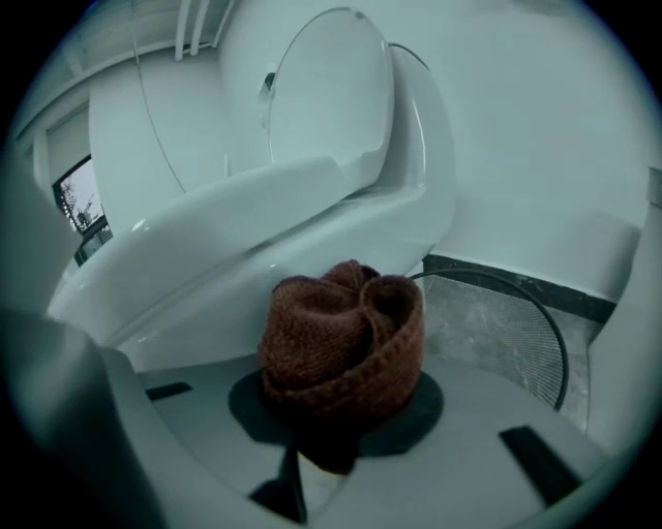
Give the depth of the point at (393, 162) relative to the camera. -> Roughly 0.158 m
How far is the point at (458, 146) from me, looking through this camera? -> Roughly 0.322 m
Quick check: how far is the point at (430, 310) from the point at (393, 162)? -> Roughly 0.483 m
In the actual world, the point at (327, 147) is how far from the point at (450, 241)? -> Roughly 0.525 m
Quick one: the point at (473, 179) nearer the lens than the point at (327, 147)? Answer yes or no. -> No
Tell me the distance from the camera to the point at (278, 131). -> Roughly 0.294 m
